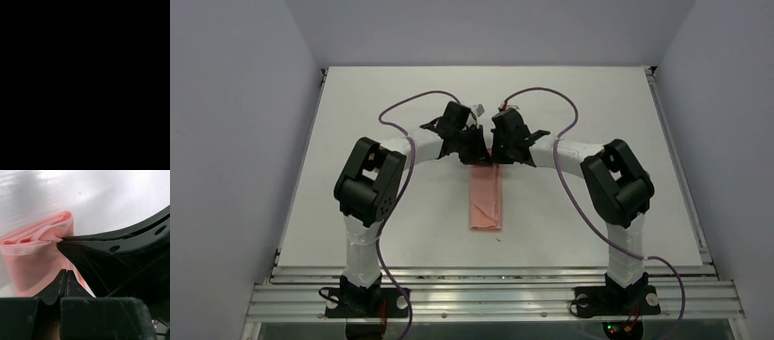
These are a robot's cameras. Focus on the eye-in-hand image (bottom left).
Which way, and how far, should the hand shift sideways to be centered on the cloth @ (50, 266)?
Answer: 1.8 centimetres to the left
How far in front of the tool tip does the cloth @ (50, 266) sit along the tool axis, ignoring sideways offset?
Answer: 0.9 centimetres
